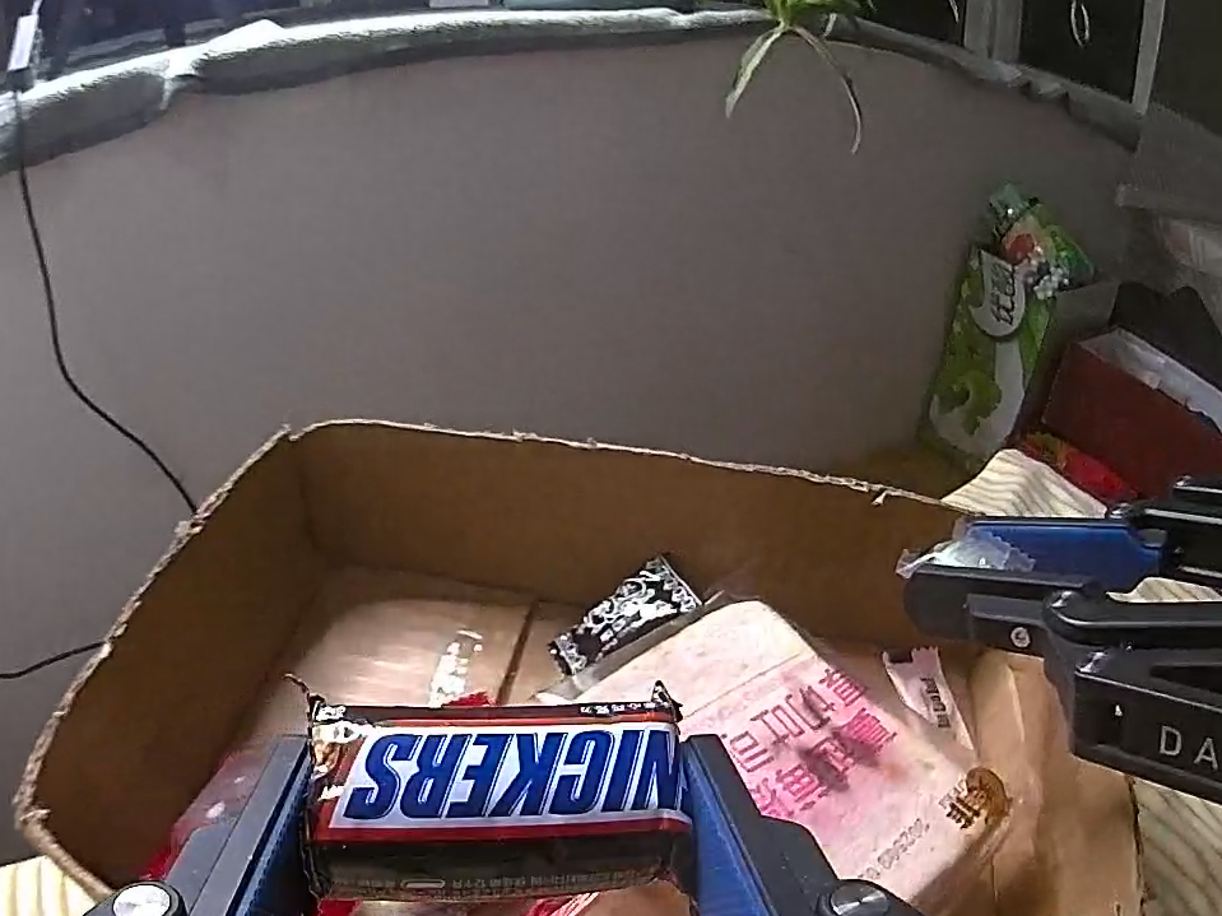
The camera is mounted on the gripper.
Estimate, in the real 3D scene, the distance from the chocolate bar at <540, 798> to the cardboard box at <385, 562>.
7.4 inches
What's the physical length of the chocolate bar at <540, 798>?
2.0 inches
Which is the far one, the cardboard box at <385, 562> or the chocolate bar at <540, 798>?
the cardboard box
